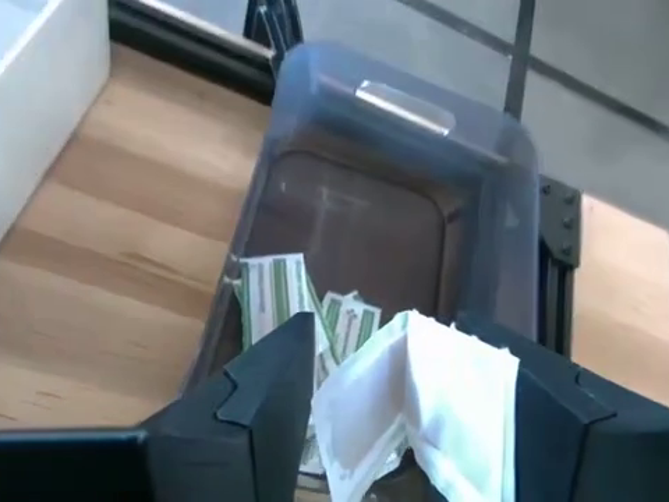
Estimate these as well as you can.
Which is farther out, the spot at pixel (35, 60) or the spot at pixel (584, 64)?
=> spot at pixel (584, 64)
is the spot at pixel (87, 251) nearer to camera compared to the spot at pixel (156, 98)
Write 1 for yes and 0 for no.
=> 1
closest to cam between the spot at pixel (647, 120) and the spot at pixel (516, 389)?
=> spot at pixel (516, 389)
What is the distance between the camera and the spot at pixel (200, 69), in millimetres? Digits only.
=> 276
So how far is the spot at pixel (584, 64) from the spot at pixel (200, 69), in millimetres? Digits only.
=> 1982
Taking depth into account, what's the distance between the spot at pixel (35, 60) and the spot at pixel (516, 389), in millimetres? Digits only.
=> 209
